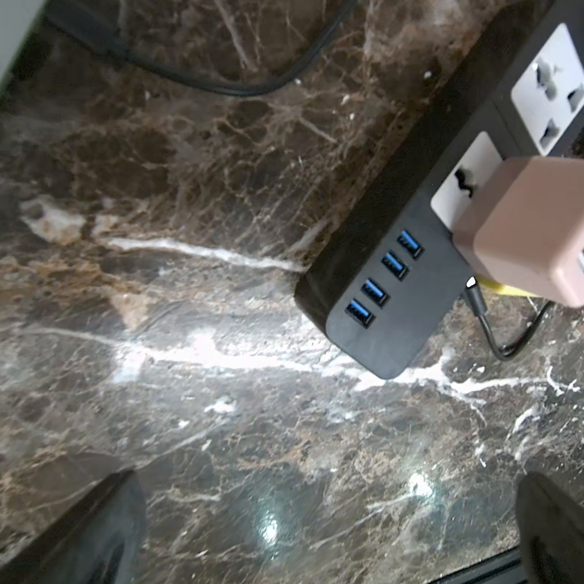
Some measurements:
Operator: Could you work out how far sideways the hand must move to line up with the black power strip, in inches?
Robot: Probably 0.9 inches right.
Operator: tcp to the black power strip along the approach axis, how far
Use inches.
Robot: That'd be 2.5 inches.
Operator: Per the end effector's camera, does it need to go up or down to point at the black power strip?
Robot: Camera frame says up.
